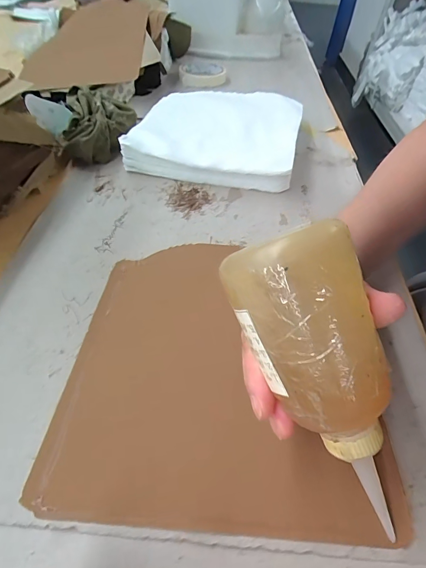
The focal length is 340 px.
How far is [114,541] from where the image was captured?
0.18 meters

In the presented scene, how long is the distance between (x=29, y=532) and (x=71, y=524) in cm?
2.2

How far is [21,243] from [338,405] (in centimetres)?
32.0

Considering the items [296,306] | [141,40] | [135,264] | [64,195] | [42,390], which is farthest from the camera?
[141,40]

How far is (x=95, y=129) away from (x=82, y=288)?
0.23 metres

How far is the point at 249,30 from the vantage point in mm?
764

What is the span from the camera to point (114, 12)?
0.63m

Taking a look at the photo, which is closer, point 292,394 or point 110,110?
point 292,394

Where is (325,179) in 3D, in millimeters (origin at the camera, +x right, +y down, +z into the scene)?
(147, -136, 440)

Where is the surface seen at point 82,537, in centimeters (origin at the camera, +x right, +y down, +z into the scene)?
(-7.1, 13.8, 18.3)

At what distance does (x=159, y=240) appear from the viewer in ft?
1.14

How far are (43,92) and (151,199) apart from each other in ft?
1.05

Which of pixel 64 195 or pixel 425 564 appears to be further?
pixel 64 195

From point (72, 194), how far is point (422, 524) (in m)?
0.42

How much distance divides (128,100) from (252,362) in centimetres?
56.1

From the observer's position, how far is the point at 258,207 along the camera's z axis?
1.304 ft

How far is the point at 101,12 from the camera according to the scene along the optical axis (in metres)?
0.64

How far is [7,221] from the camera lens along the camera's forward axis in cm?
35.1

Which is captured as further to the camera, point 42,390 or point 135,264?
point 135,264

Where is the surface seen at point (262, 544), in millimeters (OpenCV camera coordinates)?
(27, 142, 184)

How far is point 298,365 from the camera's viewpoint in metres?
0.15

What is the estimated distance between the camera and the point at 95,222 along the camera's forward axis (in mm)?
360

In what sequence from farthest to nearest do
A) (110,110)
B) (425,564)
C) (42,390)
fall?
(110,110) → (42,390) → (425,564)
